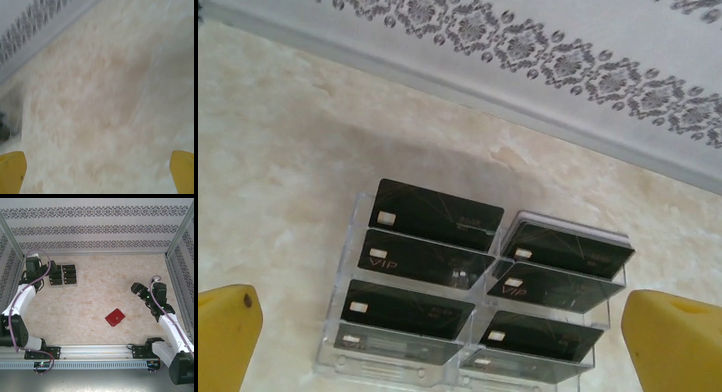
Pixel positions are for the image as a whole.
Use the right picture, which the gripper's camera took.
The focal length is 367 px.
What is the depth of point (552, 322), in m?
0.257
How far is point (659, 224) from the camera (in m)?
0.433
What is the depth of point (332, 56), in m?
0.427
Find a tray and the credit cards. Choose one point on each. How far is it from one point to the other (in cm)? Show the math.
Tray: at (334, 355), depth ≈ 27.1 cm
Credit cards: at (426, 262), depth ≈ 25.0 cm
Offset across the image ≈ 10.3 cm
Depth offset = 27.1 - 25.0 = 2.1 cm
Distance = √(offset across the image² + depth offset²) = √(10.3² + 2.1²) = 10.5 cm
